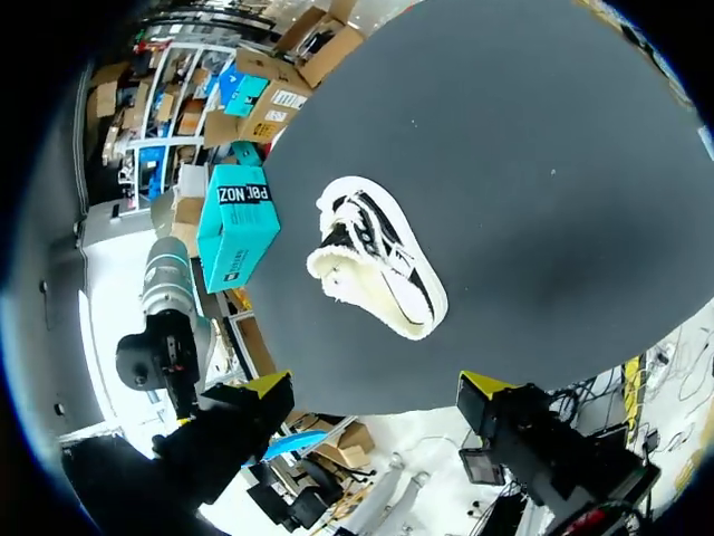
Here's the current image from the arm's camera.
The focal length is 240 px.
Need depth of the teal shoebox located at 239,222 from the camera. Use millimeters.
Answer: approximately 446 mm
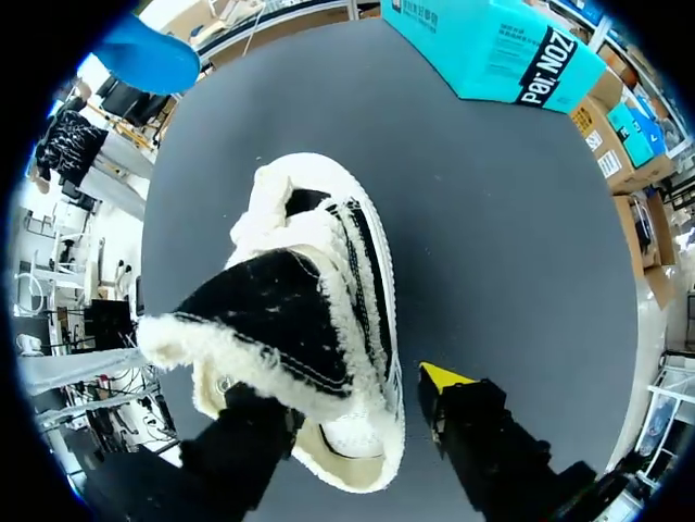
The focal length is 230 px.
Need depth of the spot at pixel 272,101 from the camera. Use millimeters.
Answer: approximately 218 mm
